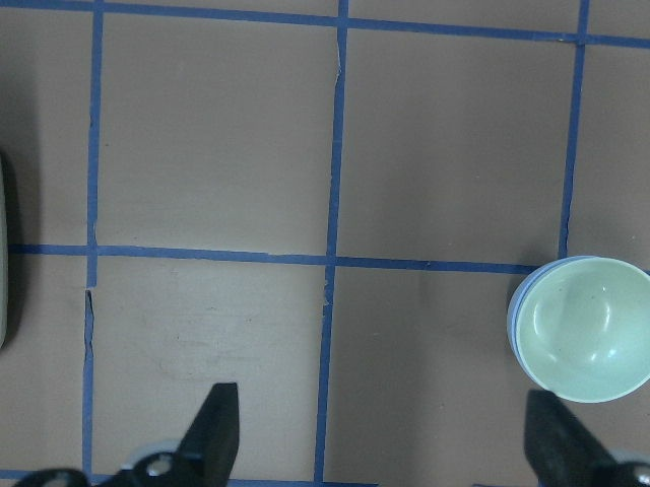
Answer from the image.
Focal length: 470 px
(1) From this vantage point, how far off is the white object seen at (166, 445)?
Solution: Estimated at 19.4 in.
